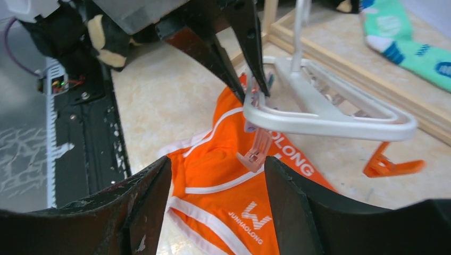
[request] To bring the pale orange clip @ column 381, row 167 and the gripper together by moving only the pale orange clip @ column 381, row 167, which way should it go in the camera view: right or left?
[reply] left
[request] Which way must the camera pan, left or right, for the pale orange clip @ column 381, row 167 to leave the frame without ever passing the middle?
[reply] left
